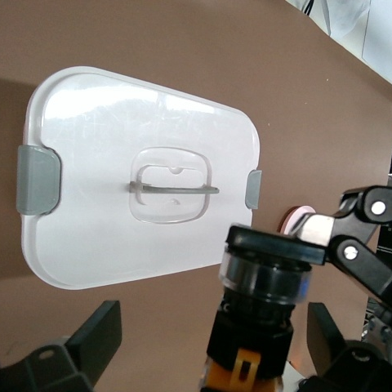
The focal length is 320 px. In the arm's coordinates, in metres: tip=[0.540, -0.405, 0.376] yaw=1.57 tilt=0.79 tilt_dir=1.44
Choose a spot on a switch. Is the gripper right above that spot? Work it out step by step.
Switch: pixel (264, 310)
Spot straight below the gripper: (67, 234)
Gap right in the picture ≈ 0.036 m
Gap up in the picture ≈ -0.009 m
Picture right, in the arm's axes = (cos(yaw), sin(yaw)) = (cos(1.57), sin(1.57)) = (0.001, 1.000)
Picture up, in the arm's axes = (-sin(yaw), cos(yaw)) = (-1.000, 0.001)
Move = gap right · picture right + gap up · picture up = 0.036 · (0.001, 1.000) + (-0.009) · (-1.000, 0.001) = (0.009, 0.036) m
New position = tip + move = (0.540, -0.405) + (0.009, 0.036) = (0.549, -0.369) m
Length of the move = √(0.009² + 0.036²) = 0.037 m
Lined up (within 0.02 m)? 0.037 ≥ 0.02, so no
